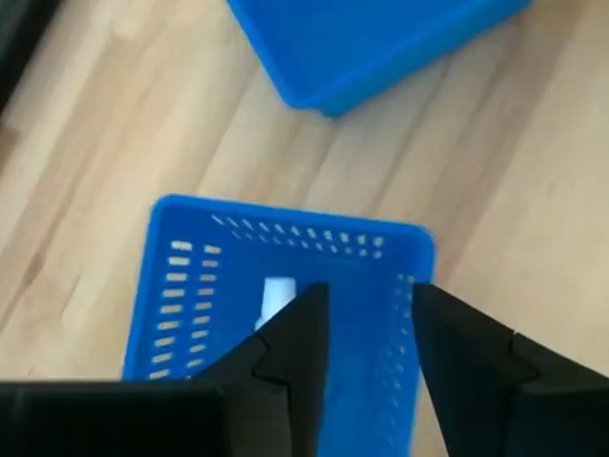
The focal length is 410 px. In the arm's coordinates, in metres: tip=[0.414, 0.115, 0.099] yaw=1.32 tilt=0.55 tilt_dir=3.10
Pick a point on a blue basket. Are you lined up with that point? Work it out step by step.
Blue basket: at (221, 243)
Where the gripper would land: (381, 307)
Error right in the image ~ -0.078 m
Error up in the image ~ 0.032 m
Image right, in the arm's axes = (cos(yaw), sin(yaw)) = (cos(1.32), sin(1.32)) = (0.248, 0.969)
Image up, in the arm's axes = (-sin(yaw), cos(yaw)) = (-0.969, 0.248)
Move = error right * image right + error up * image up = -0.078 * (0.248, 0.969) + 0.032 * (-0.969, 0.248) = (-0.050, -0.068) m
Goal = tip + move = (0.414, 0.115) + (-0.050, -0.068) = (0.364, 0.047) m
Length of the move = sqrt((-0.050)**2 + (-0.068)**2) = 0.084 m
Lined up (within 0.02 m)? 0.084 >= 0.02, so no
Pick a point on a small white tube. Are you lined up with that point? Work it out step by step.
Small white tube: at (279, 286)
Where the gripper would land: (381, 307)
Error right in the image ~ -0.047 m
Error up in the image ~ 0.010 m
Image right, in the arm's axes = (cos(yaw), sin(yaw)) = (cos(1.32), sin(1.32)) = (0.248, 0.969)
Image up, in the arm's axes = (-sin(yaw), cos(yaw)) = (-0.969, 0.248)
Move = error right * image right + error up * image up = -0.047 * (0.248, 0.969) + 0.010 * (-0.969, 0.248) = (-0.021, -0.043) m
Goal = tip + move = (0.414, 0.115) + (-0.021, -0.043) = (0.393, 0.072) m
Length of the move = sqrt((-0.021)**2 + (-0.043)**2) = 0.048 m
Lined up (within 0.02 m)? 0.048 >= 0.02, so no
